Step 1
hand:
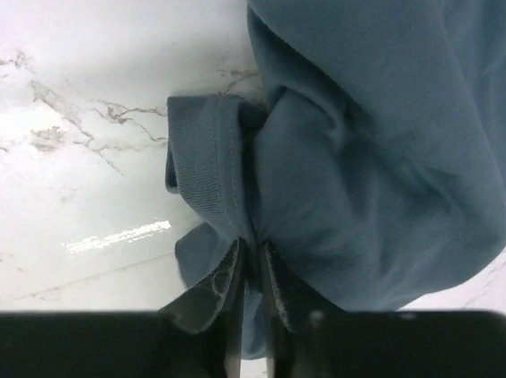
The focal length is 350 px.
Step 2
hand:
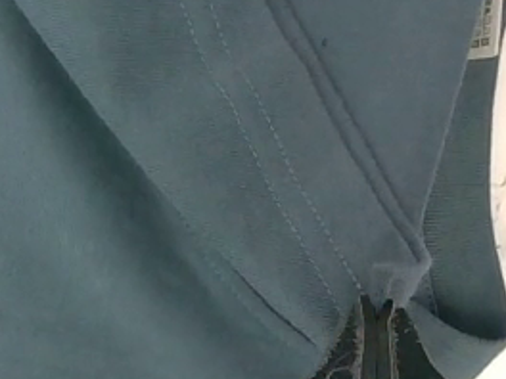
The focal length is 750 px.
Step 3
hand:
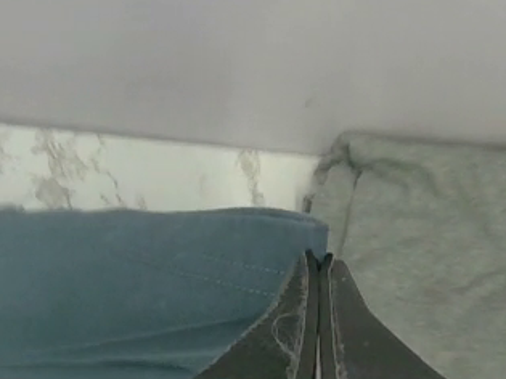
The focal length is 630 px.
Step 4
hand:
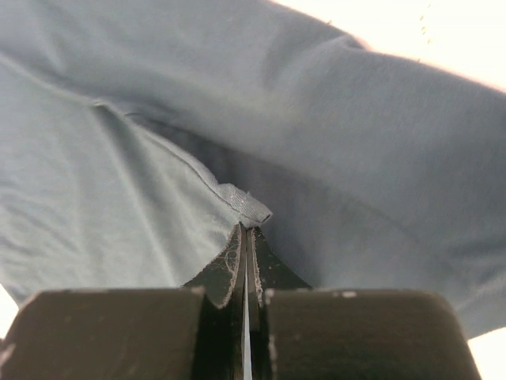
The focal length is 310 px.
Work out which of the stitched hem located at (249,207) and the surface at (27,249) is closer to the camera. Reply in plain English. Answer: Of the stitched hem located at (249,207) and the surface at (27,249), the one in front from the camera's view is the stitched hem located at (249,207).
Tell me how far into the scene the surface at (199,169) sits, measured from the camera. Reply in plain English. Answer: The picture puts the surface at (199,169) at a depth of 190 mm.
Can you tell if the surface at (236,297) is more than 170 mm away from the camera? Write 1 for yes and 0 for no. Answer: 0
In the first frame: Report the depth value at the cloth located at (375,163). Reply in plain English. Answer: The range from the camera to the cloth located at (375,163) is 149 mm.
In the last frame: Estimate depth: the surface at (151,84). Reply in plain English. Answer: The distance from the camera to the surface at (151,84) is 197 mm.
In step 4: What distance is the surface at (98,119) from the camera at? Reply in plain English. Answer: The depth of the surface at (98,119) is 221 mm.
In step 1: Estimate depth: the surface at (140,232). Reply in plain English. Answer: The distance between the camera and the surface at (140,232) comes out to 185 mm.
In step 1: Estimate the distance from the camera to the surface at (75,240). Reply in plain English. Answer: The range from the camera to the surface at (75,240) is 175 mm.
